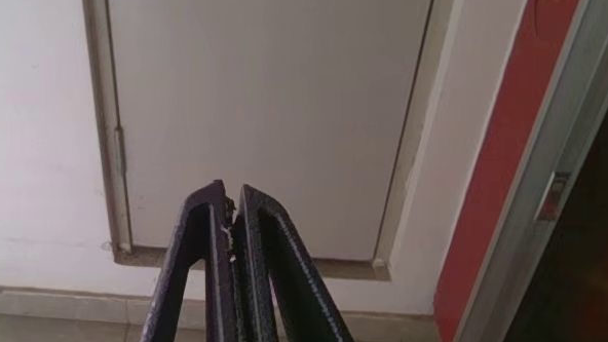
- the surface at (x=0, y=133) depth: 46.1 in
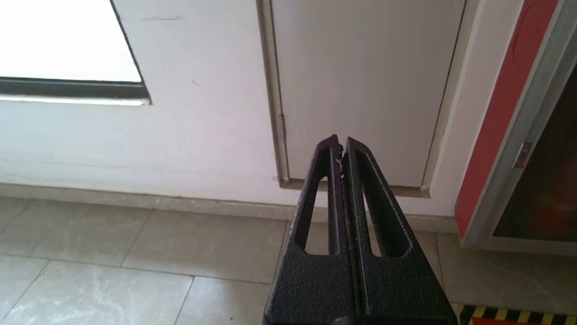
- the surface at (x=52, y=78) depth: 52.8 in
